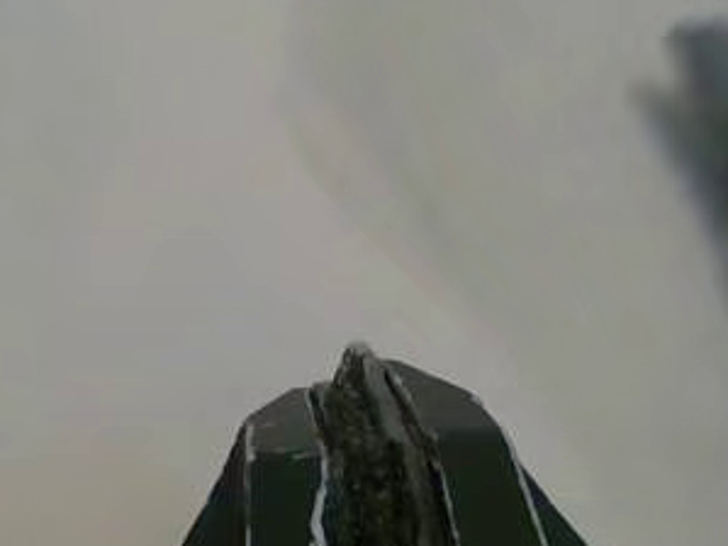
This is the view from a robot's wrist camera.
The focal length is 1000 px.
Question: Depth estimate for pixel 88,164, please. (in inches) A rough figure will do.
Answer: Its depth is about 14 inches.

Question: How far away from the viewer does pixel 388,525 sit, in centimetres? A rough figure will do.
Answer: 7 centimetres from the camera.

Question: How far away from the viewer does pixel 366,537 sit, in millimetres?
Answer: That's 72 millimetres.

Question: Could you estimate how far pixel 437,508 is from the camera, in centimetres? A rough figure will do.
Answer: Estimated at 7 centimetres.

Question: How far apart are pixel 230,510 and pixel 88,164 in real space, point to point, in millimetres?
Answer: roughly 298 millimetres

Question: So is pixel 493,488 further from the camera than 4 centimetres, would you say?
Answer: yep

